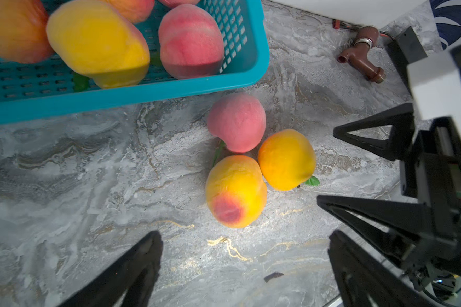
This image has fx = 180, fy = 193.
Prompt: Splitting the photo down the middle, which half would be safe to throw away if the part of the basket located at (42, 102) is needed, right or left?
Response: right

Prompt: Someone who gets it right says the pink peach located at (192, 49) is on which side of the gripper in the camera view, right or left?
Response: left

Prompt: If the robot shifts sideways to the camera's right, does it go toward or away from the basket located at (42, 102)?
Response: away from

